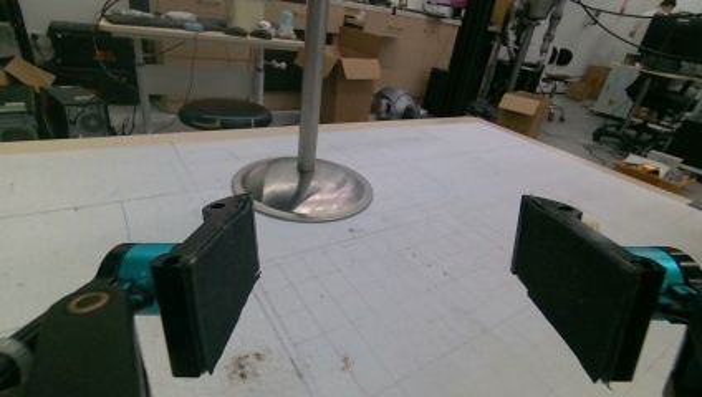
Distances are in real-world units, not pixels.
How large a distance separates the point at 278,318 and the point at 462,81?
58.02 inches

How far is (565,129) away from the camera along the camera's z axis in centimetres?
350.0

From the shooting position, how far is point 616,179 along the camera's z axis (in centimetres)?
55.4

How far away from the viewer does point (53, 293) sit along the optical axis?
22.4cm

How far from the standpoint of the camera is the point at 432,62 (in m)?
3.37

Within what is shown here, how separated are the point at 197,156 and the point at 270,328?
0.900ft

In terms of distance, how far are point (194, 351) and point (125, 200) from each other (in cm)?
31.1

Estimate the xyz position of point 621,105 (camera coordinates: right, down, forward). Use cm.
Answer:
(276.7, -95.3, 364.6)

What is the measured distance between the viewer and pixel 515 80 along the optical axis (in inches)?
135.35

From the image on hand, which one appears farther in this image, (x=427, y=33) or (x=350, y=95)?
(x=427, y=33)

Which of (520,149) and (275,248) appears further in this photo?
(520,149)

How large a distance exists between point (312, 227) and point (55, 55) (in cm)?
285.3

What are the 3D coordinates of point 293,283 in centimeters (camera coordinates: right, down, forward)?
(-4.1, 6.2, 25.9)

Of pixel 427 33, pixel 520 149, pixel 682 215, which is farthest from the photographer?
pixel 427 33

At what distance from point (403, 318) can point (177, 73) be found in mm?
2039

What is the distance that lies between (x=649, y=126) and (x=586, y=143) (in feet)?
1.99

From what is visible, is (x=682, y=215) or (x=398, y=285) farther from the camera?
(x=682, y=215)

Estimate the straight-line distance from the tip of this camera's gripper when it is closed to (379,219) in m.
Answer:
0.24

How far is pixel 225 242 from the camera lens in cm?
7.9

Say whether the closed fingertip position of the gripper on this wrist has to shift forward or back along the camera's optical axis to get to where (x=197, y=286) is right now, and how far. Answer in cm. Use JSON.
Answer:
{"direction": "back", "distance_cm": 4.8}

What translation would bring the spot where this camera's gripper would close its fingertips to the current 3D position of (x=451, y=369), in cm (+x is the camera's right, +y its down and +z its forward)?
(5.0, 9.5, 9.9)

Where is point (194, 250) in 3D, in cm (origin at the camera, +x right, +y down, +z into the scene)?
(-3.0, 1.0, 6.8)

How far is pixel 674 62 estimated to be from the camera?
2.91m

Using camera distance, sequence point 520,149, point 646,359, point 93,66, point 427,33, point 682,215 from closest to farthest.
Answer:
point 646,359
point 682,215
point 520,149
point 93,66
point 427,33

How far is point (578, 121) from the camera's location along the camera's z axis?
153.36 inches

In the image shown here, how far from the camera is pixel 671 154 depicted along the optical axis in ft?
9.14

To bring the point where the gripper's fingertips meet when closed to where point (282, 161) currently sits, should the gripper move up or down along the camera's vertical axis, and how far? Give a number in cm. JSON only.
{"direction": "up", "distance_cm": 5.0}
